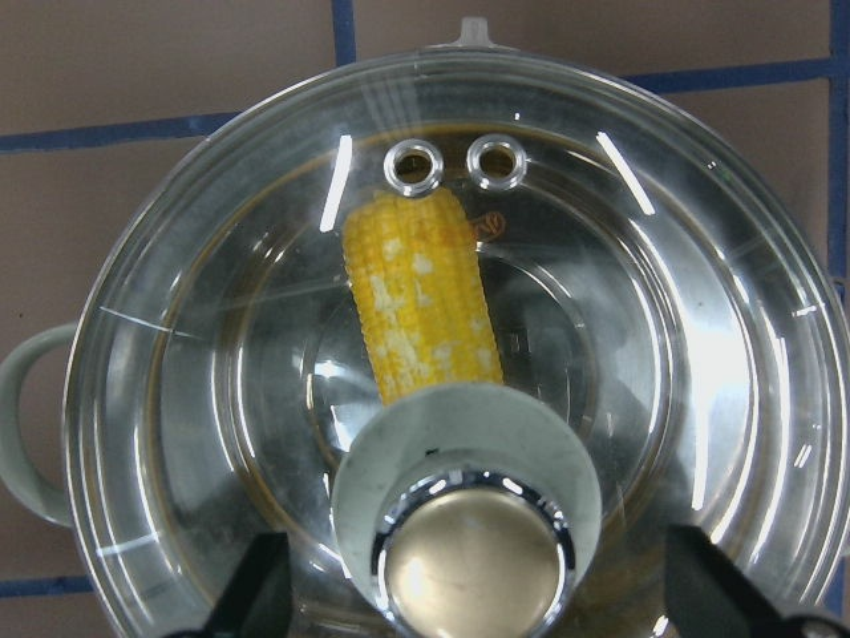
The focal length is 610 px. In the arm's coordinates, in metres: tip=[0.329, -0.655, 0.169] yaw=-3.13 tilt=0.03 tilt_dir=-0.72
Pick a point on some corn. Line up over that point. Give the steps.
Corn: pixel (412, 259)
Where the gripper would land: (474, 545)
Error right in the picture ≈ -0.018 m
Error up in the picture ≈ 0.075 m
Picture right, in the arm's axes = (cos(yaw), sin(yaw)) = (cos(-3.13), sin(-3.13)) = (-1.000, -0.012)
Picture up, in the arm's axes = (-sin(yaw), cos(yaw)) = (0.012, -1.000)
Move = error right × picture right + error up × picture up = -0.018 × (-1.000, -0.012) + 0.075 × (0.012, -1.000) = (0.019, -0.075) m
Goal = tip + move = (0.329, -0.655) + (0.019, -0.075) = (0.348, -0.730) m
Length of the move = √(0.019² + (-0.075)²) = 0.077 m
Lined up before the move (within 0.02 m)? 0.077 ≥ 0.02, so no
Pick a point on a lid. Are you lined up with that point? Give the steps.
Lid: pixel (659, 302)
Where the gripper would land: (474, 545)
Error right in the picture ≈ 0.081 m
Error up in the picture ≈ 0.057 m
Picture right, in the arm's axes = (cos(yaw), sin(yaw)) = (cos(-3.13), sin(-3.13)) = (-1.000, -0.012)
Picture up, in the arm's axes = (-sin(yaw), cos(yaw)) = (0.012, -1.000)
Move = error right × picture right + error up × picture up = 0.081 × (-1.000, -0.012) + 0.057 × (0.012, -1.000) = (-0.080, -0.058) m
Goal = tip + move = (0.329, -0.655) + (-0.080, -0.058) = (0.249, -0.713) m
Length of the move = √((-0.080)² + (-0.058)²) = 0.099 m
Lined up (within 0.02 m)? 0.099 ≥ 0.02, so no
